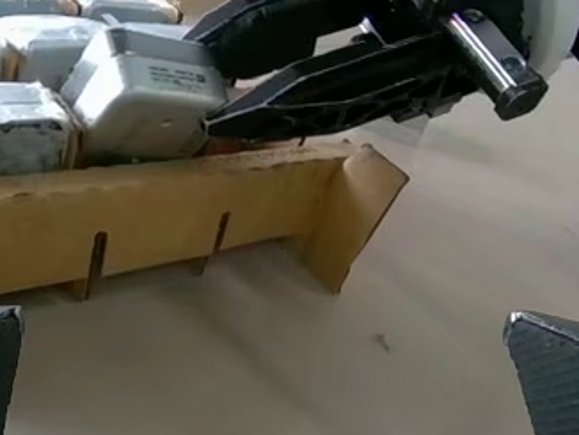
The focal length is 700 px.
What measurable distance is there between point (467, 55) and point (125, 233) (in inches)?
4.34

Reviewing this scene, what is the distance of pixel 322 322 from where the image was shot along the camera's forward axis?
23.0 centimetres

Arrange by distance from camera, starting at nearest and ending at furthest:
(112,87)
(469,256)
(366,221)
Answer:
(112,87) → (366,221) → (469,256)

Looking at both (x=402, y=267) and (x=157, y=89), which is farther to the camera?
(x=402, y=267)

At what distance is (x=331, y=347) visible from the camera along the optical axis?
0.221 m

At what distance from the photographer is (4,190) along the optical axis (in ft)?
0.554

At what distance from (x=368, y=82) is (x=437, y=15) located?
28mm

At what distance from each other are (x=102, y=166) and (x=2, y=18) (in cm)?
6.4

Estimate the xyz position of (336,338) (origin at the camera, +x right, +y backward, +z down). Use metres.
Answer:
(0.015, -0.227, 0.039)

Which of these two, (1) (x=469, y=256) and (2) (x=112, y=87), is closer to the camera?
(2) (x=112, y=87)

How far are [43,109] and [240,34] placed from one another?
69 mm

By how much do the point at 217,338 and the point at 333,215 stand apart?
6.9 centimetres

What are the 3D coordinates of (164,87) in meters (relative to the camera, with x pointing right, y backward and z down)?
(-0.034, -0.194, -0.035)

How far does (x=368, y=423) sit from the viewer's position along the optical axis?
19.7 cm

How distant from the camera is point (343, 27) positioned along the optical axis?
9.75 inches

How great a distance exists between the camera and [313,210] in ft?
0.846

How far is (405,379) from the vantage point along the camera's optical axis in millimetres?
221

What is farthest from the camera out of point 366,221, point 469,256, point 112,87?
point 469,256

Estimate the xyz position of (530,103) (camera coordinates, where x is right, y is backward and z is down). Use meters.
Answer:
(0.065, -0.206, -0.031)

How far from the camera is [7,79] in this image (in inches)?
8.36

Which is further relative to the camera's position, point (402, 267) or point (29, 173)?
point (402, 267)

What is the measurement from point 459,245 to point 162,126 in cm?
15.6

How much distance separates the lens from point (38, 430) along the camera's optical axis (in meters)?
0.154
